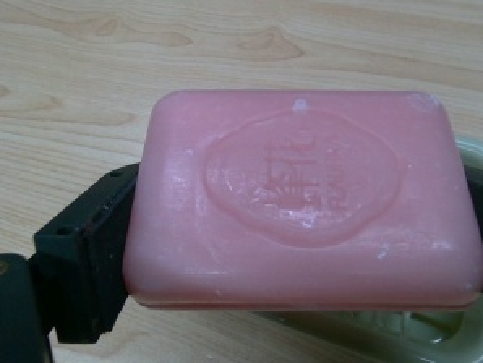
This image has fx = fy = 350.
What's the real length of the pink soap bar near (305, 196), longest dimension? 0.07m
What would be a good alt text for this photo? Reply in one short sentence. A black gripper holds a pink bar of soap above a light wood-grain surface.
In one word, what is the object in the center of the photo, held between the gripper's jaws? Soap
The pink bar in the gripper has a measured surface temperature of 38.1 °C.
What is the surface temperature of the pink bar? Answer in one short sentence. Its surface temperature is 38.1 °C.
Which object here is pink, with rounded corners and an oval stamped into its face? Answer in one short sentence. It is a bar of soap.
